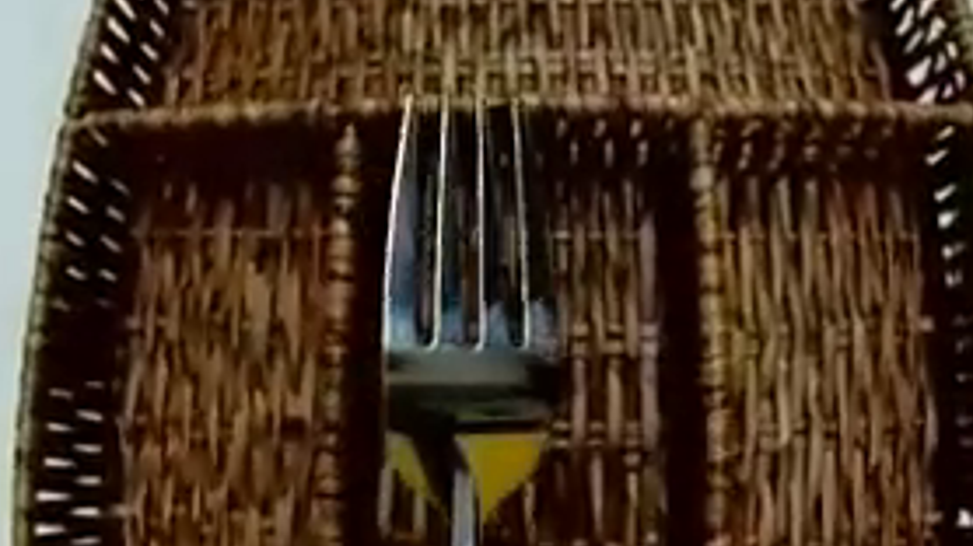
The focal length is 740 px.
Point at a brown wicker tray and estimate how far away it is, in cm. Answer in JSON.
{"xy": [796, 439], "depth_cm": 18.0}
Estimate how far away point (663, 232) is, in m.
0.198
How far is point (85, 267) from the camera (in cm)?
18.9
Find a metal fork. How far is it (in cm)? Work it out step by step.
Location: (470, 323)
Edge pixels: (383, 325), (554, 325)
Size in the image = 554 − 383 = 171 px
True size ≈ 2.8 cm
Distance from the camera = focal length × true size ÷ size in the image = 740 × 2.8 ÷ 171 = 12.1 cm
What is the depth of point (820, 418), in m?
0.181
